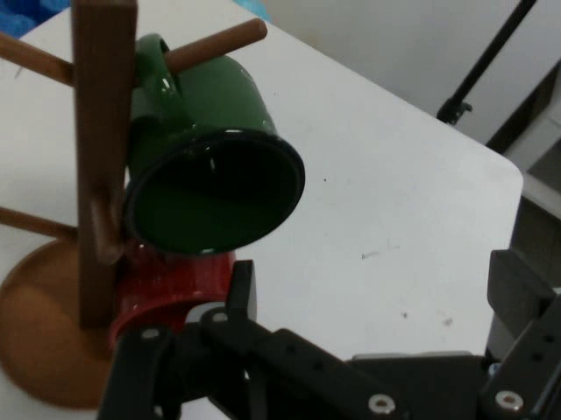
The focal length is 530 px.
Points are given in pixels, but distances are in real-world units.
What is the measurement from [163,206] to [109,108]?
7.7cm

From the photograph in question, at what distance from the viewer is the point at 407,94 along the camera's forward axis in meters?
1.16

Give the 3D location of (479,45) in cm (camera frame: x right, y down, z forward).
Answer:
(37.8, -31.5, 102.3)

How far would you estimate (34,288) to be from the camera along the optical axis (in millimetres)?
428

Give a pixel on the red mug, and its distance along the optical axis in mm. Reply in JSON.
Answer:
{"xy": [171, 283], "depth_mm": 352}

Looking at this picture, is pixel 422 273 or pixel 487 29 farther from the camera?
pixel 487 29

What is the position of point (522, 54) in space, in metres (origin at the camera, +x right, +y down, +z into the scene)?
(0.451, -0.290, 0.999)

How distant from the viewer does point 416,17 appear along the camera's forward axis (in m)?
1.03

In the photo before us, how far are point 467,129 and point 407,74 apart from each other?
7.11 inches

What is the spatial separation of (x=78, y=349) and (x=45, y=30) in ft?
1.29

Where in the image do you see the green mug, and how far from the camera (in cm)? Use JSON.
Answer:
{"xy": [210, 165], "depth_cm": 32.7}

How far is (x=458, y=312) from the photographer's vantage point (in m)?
0.56

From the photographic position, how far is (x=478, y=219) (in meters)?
0.65

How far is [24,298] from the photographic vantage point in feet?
1.38

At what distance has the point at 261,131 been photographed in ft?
0.81

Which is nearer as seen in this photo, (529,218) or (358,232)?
(358,232)

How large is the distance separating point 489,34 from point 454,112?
10.02 inches

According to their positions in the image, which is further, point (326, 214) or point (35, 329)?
point (326, 214)

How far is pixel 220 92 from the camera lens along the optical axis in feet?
0.88
